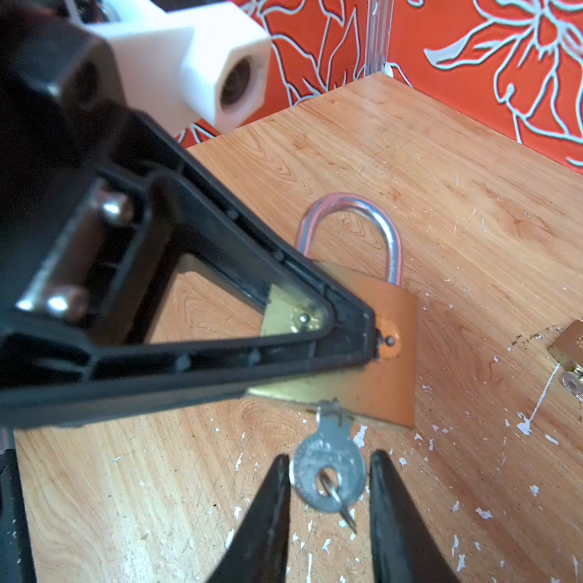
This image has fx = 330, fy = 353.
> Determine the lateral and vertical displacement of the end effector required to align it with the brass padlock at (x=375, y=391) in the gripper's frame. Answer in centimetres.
1.4 cm to the right; 2.1 cm up
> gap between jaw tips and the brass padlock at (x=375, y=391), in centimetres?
2.6 cm
